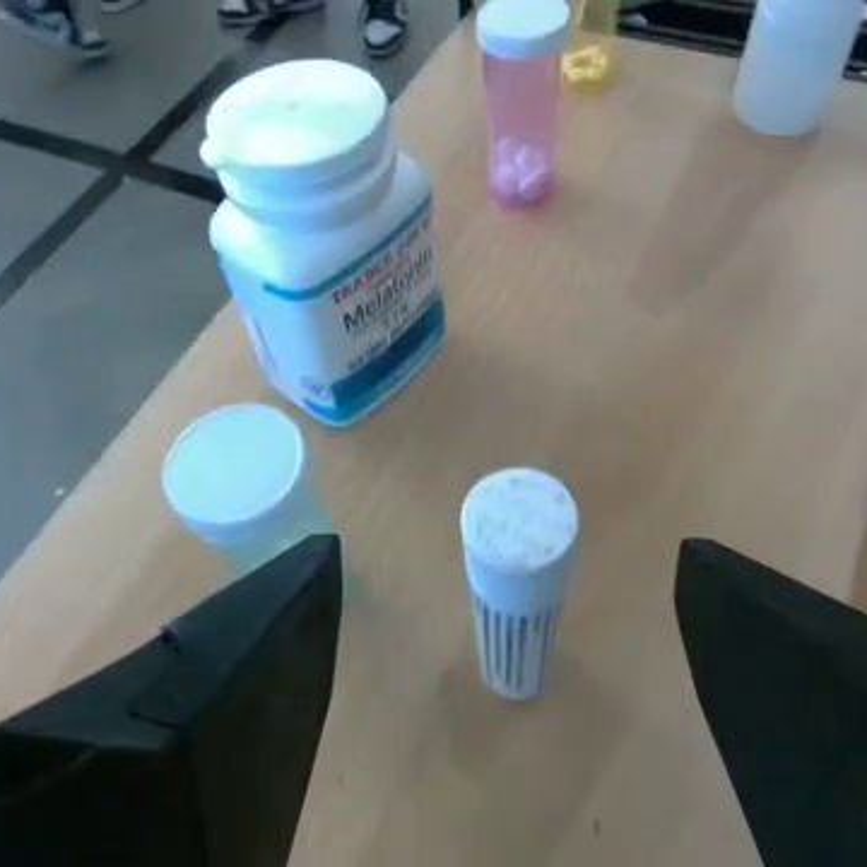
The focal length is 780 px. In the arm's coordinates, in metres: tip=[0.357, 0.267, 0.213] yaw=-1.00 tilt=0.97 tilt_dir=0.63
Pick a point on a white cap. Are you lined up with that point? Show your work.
White cap: at (232, 478)
Where the gripper would land if lowered straight down: (527, 627)
Error right in the image ≈ -0.053 m
Error up in the image ≈ 0.029 m
Image right, in the arm's axes = (cos(yaw), sin(yaw)) = (cos(-1.00), sin(-1.00)) = (0.540, -0.841)
Image up, in the arm's axes = (-sin(yaw), cos(yaw)) = (0.841, 0.540)
Move = error right × image right + error up × image up = -0.053 × (0.540, -0.841) + 0.029 × (0.841, 0.540) = (-0.004, 0.060) m
Target = tip + move = (0.357, 0.267) + (-0.004, 0.060) = (0.353, 0.327) m
Distance to move = √((-0.004)² + 0.060²) = 0.060 m
Lined up (within 0.02 m)? 0.060 ≥ 0.02, so no
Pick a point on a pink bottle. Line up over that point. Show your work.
Pink bottle: at (521, 63)
Where the gripper would land if lowered straight down: (527, 627)
Error right in the image ≈ 0.008 m
Error up in the image ≈ 0.174 m
Image right, in the arm's axes = (cos(yaw), sin(yaw)) = (cos(-1.00), sin(-1.00)) = (0.540, -0.841)
Image up, in the arm's axes = (-sin(yaw), cos(yaw)) = (0.841, 0.540)
Move = error right × image right + error up × image up = 0.008 × (0.540, -0.841) + 0.174 × (0.841, 0.540) = (0.151, 0.087) m
Target = tip + move = (0.357, 0.267) + (0.151, 0.087) = (0.508, 0.354) m
Distance to move = √(0.151² + 0.087²) = 0.174 m
Lined up before the move (within 0.02 m)? 0.174 ≥ 0.02, so no
